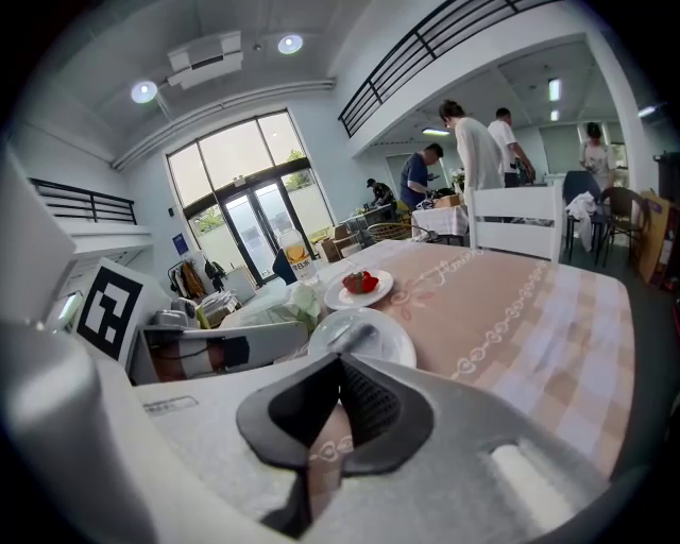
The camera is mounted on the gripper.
The scene depth at point (335, 125) is three hundred forty-one centimetres.
The depth gap between point (208, 305) and the farther point (269, 281) is one hundred fifty-four centimetres.
For point (283, 329) versus point (343, 134), closer to the camera is point (283, 329).
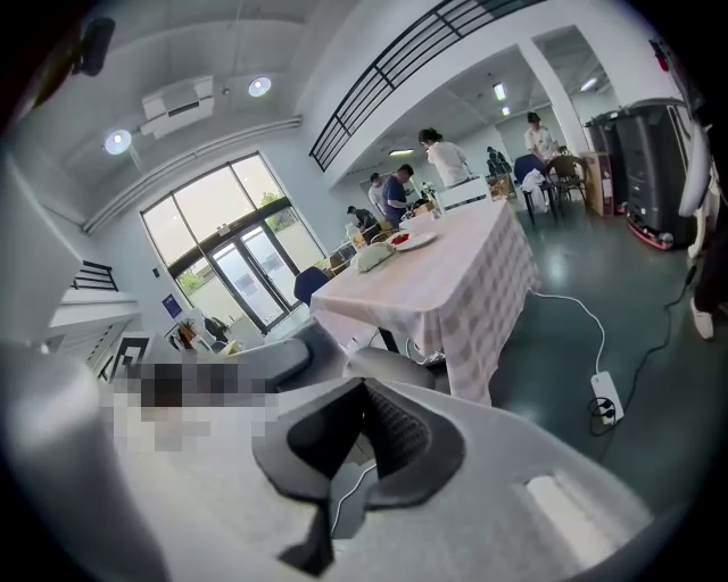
The scene depth at point (332, 172) is four hundred eight centimetres.
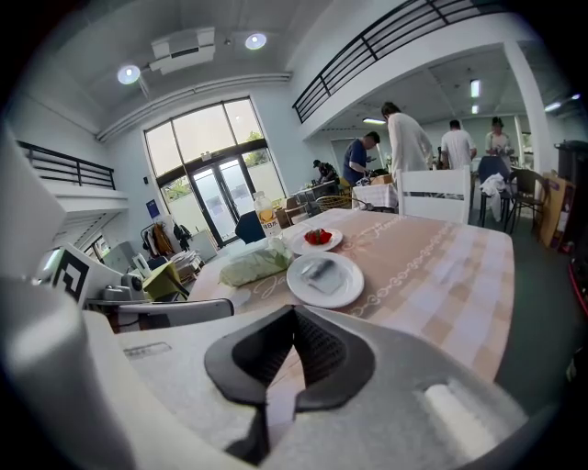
The scene depth at point (400, 194) is sixty-two centimetres.
